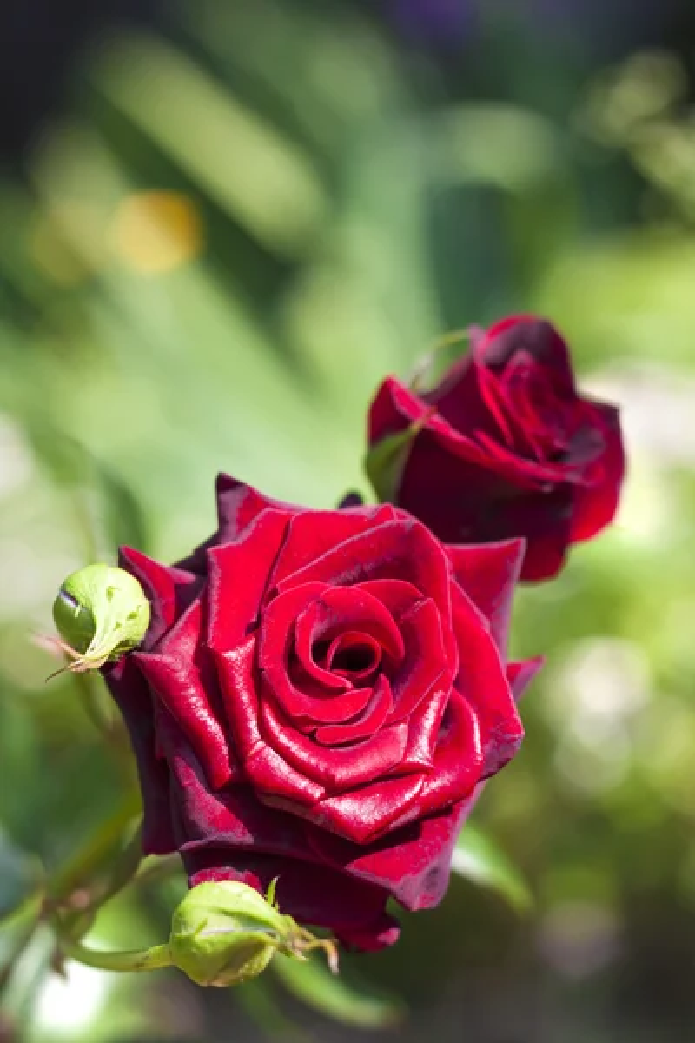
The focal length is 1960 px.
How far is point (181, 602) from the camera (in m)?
0.393
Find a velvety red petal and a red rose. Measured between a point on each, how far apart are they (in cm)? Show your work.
Velvety red petal: pixel (306, 894), depth ≈ 38.1 cm
Red rose: pixel (320, 703), depth ≈ 37.6 cm
Gap across the image ≈ 3.8 cm
Depth gap = 38.1 - 37.6 = 0.5 cm
Total distance = sqrt(gap across the image^2 + depth gap^2) = sqrt(3.8^2 + 0.5^2) = 3.8 cm
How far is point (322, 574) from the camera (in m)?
0.387
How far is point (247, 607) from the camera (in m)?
0.384
